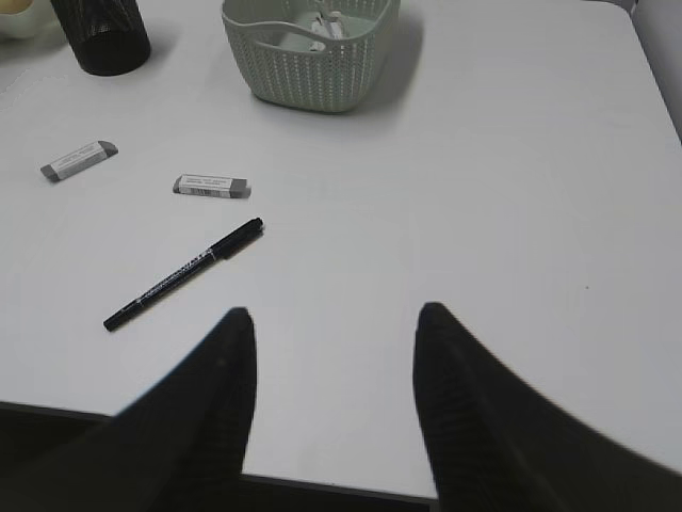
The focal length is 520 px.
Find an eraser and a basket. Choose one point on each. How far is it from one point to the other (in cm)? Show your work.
Eraser: pixel (190, 184), depth: about 44.4 cm
Basket: pixel (339, 80), depth: about 47.2 cm
Difference across the image: about 15.9 cm
Depth difference = 47.2 - 44.4 = 2.8 cm
Distance = sqrt(difference across the image^2 + depth difference^2) = sqrt(15.9^2 + 2.8^2) = 16.1 cm
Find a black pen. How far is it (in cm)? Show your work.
Pixel: (238, 239)
Edge pixels: (105, 328), (262, 223)
Span in the image = sqrt((262 - 105)^2 + (328 - 223)^2) = 189 px
True span: about 13.5 cm
Depth = focal length * true span / span in the image = 520 * 13.5 / 189 = 37.1 cm
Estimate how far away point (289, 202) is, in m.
0.443
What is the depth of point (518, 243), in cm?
41.2
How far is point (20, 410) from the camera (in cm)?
34.1
